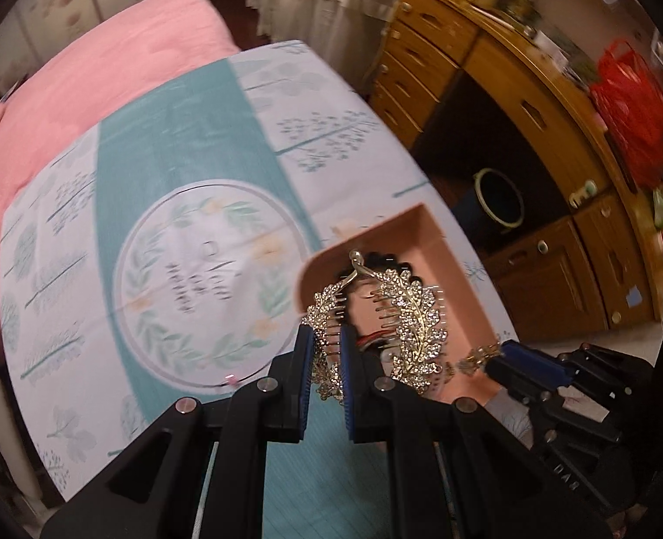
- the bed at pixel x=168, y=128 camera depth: 26 cm
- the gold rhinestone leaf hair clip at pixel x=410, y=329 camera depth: 13 cm
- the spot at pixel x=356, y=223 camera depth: 25 cm
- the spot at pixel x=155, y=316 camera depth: 21 cm
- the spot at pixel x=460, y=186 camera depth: 111 cm
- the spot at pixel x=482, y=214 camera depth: 83 cm
